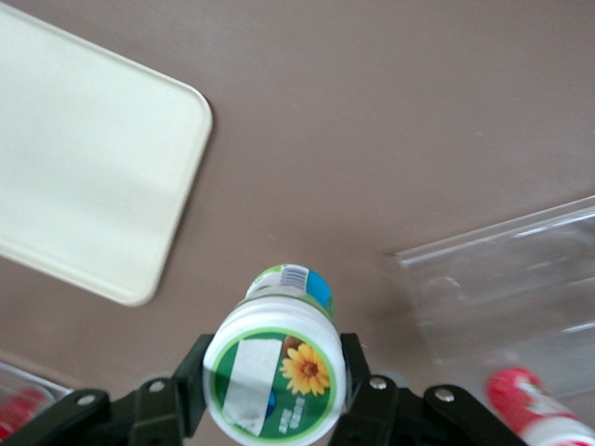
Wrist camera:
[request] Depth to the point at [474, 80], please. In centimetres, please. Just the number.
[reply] 37
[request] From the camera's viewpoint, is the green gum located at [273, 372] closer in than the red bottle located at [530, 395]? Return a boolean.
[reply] true
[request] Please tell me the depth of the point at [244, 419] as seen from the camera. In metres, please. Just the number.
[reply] 0.13
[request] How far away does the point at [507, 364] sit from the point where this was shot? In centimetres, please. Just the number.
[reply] 44
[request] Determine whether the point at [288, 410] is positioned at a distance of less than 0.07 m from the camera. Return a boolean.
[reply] false
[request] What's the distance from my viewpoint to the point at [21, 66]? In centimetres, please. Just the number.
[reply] 38
